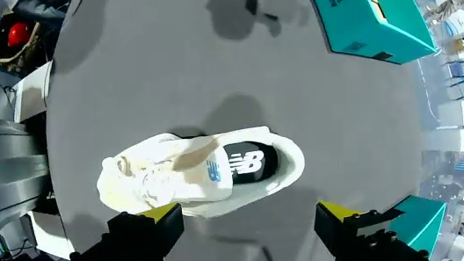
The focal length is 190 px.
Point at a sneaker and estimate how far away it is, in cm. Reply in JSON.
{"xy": [202, 174], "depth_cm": 19.7}
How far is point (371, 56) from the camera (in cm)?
34.4
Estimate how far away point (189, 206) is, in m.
0.195
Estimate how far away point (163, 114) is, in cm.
27.0
